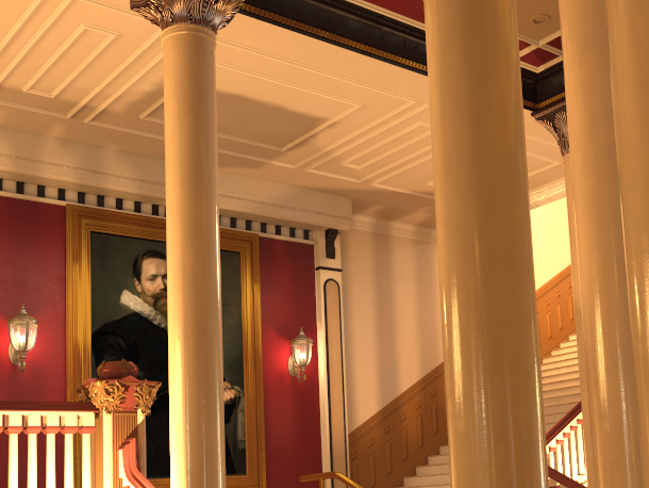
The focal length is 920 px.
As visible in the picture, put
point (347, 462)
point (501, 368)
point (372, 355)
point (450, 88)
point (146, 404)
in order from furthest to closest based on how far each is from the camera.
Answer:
point (372, 355), point (347, 462), point (146, 404), point (450, 88), point (501, 368)

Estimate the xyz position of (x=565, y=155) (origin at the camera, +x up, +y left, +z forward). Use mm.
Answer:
(876, -2371, 9181)

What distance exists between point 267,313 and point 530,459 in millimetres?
9408

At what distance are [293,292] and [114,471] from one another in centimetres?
602

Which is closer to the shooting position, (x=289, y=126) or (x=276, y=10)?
(x=276, y=10)

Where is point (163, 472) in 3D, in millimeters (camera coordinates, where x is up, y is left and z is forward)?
(-2697, 1873, 10915)

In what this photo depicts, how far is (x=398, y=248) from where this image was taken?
564 inches

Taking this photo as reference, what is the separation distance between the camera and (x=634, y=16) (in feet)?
9.17

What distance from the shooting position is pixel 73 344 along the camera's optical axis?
10685 mm

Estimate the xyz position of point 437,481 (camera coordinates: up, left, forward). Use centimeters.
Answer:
(-333, -163, 1267)

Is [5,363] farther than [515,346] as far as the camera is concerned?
Yes

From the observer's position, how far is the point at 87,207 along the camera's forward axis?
1124cm

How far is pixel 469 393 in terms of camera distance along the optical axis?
313 centimetres

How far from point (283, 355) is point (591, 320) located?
880 cm

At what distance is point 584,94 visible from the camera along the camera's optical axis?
13.1 feet

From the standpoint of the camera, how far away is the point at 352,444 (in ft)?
42.3

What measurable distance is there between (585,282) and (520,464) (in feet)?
3.53

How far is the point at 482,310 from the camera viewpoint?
3181 mm

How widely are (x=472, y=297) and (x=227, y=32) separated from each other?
6.00 meters

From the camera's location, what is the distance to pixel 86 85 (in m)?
9.64

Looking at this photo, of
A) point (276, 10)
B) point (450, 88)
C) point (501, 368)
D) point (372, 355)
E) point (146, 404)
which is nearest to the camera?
point (501, 368)

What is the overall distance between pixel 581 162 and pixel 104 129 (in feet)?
25.0

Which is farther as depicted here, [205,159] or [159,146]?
[159,146]
